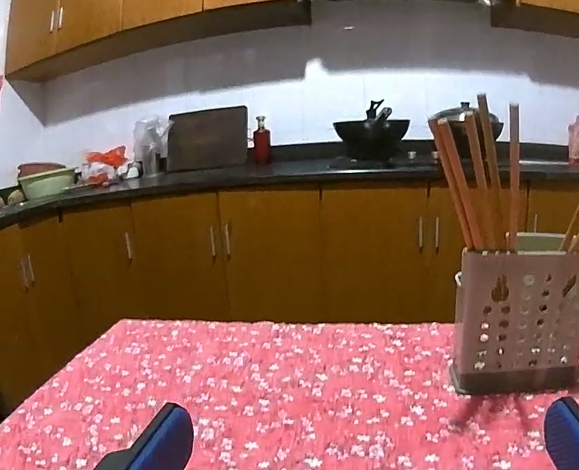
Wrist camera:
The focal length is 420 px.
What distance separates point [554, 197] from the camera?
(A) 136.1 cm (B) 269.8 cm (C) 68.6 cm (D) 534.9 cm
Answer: (A)
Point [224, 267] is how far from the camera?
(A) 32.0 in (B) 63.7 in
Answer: (B)
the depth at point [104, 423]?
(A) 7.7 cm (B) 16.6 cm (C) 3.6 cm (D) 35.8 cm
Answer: (D)
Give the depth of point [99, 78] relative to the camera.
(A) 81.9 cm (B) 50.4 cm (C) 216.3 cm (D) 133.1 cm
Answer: (C)
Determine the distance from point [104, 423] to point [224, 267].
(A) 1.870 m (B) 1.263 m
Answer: (B)
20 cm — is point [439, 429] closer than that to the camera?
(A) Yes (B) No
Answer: (B)
